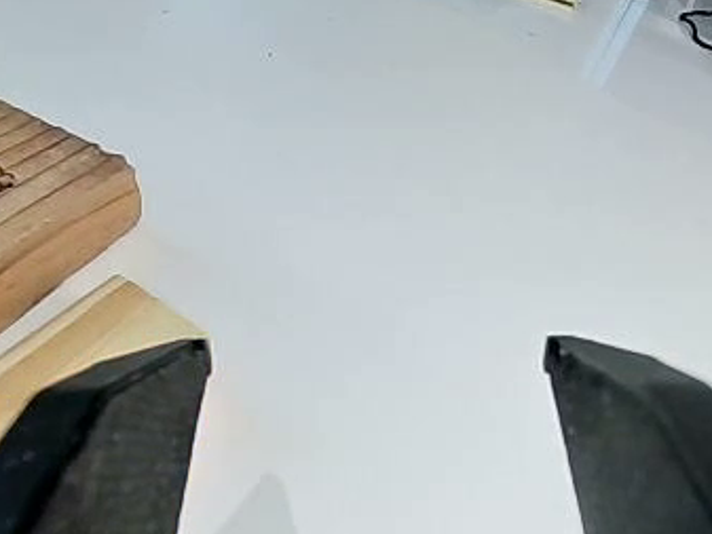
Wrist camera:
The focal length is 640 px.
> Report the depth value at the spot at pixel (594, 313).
25.7 centimeters.
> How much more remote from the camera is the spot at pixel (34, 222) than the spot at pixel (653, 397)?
10.9 centimeters.
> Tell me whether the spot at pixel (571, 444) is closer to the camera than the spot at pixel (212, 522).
Yep.
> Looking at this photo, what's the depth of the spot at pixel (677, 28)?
67.3 centimeters.
